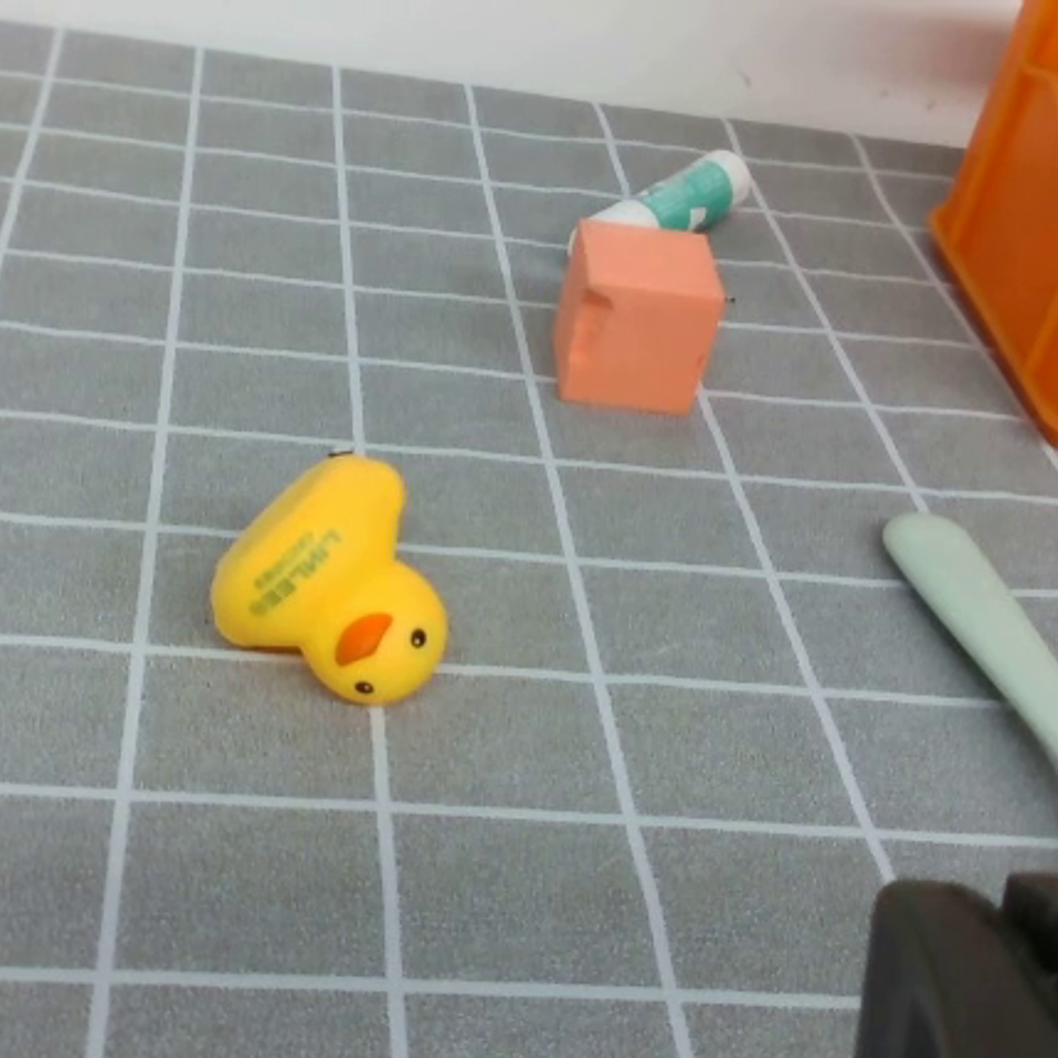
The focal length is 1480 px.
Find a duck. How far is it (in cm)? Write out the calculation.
Pixel: (309, 580)
Opposite edges: (250, 525), (445, 619)
Apparent size = √((445 - 250)² + (619 - 525)²) = 216 px
Physical size ≈ 4.4 cm
Distance = focal length · physical size / apparent size = 1480 · 4.4 / 216 = 30.1 cm
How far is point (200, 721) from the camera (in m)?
0.30
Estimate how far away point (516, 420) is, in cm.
39.9
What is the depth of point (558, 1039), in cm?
25.4
